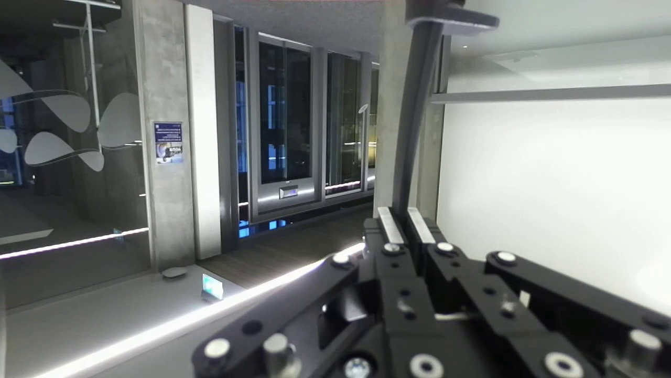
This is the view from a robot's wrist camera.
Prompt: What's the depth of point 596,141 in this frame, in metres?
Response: 1.56 m

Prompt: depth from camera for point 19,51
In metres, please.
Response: 5.05 m

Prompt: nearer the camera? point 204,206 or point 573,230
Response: point 573,230

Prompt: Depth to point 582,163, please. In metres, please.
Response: 1.61 m

